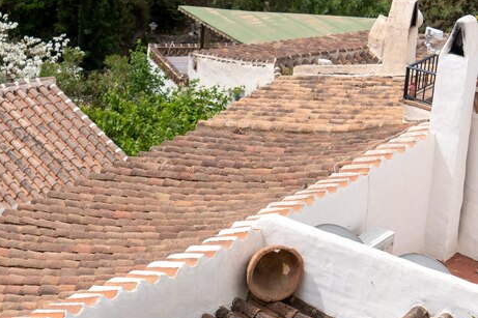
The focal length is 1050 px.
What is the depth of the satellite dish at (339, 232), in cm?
893.0
